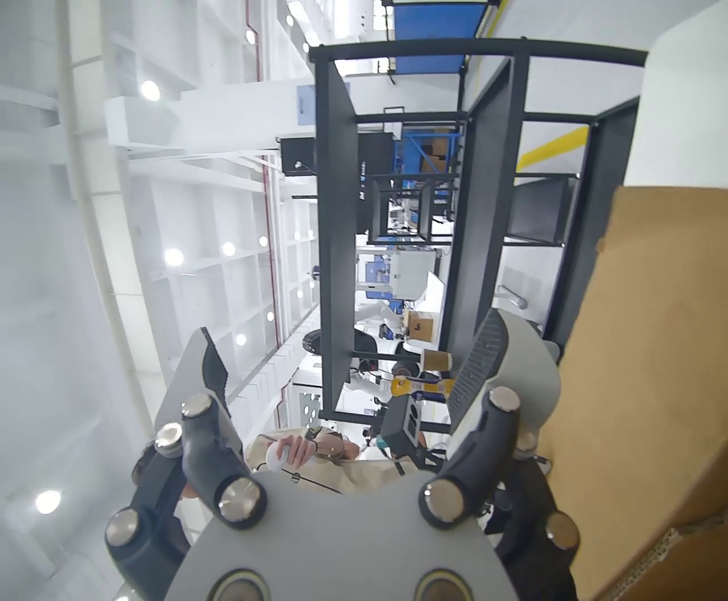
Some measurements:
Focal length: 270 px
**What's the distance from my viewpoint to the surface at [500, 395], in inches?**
2.9 inches

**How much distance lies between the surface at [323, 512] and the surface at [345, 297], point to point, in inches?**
25.6 inches

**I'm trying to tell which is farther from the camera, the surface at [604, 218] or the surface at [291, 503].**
the surface at [604, 218]

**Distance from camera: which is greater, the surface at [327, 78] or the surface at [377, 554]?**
the surface at [327, 78]

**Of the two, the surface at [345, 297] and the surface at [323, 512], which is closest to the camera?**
the surface at [323, 512]

